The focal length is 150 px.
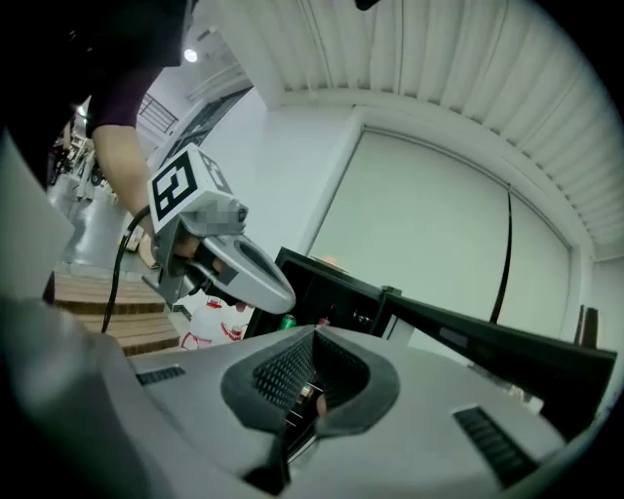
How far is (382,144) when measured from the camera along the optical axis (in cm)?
119.1

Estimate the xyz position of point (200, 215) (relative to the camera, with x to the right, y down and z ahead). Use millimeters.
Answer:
(-97, -28, 105)

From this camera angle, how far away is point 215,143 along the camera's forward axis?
62.35 inches

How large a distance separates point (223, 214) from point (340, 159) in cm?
122.0

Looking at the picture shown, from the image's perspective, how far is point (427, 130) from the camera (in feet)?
3.13

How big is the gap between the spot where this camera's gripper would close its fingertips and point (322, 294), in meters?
0.62

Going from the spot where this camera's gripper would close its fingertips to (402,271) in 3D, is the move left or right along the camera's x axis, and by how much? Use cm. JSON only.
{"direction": "right", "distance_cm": 65.1}

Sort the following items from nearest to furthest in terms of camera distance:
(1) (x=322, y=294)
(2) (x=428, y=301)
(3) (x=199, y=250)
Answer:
1. (3) (x=199, y=250)
2. (1) (x=322, y=294)
3. (2) (x=428, y=301)

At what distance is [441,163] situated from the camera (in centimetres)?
102.6

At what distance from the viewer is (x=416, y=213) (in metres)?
1.02

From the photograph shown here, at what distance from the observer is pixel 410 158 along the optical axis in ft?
3.62

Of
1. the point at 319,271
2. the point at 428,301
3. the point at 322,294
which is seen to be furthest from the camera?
the point at 428,301

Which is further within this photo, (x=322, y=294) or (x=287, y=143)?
(x=287, y=143)

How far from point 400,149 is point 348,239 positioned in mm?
1055

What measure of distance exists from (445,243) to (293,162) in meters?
1.42

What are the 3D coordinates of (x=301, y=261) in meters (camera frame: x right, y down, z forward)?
(-0.039, 0.038, 0.444)

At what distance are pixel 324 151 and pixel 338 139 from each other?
6.43 inches

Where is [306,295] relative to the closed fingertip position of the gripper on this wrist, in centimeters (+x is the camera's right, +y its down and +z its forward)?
(-3.4, 18.6, 62.5)

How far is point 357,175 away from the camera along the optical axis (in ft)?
3.89

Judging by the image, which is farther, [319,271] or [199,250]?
[319,271]

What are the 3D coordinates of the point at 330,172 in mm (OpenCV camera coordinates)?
(116, -583, 1032)

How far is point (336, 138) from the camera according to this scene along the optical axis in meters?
1.09

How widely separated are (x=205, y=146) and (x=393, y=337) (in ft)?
9.54

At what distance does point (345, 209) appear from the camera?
1157 millimetres

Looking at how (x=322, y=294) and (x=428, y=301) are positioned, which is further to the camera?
(x=428, y=301)

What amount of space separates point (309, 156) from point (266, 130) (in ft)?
2.59

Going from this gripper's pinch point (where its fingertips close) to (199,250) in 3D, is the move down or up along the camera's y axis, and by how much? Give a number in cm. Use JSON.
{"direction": "up", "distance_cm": 5.1}
